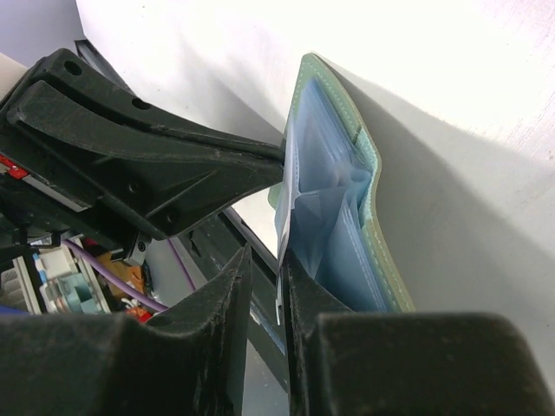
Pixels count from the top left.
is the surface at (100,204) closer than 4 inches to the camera No.
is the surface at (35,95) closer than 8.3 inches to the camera Yes.
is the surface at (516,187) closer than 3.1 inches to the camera No.
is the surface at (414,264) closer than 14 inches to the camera Yes.
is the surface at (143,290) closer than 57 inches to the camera Yes.
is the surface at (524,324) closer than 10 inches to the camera Yes.
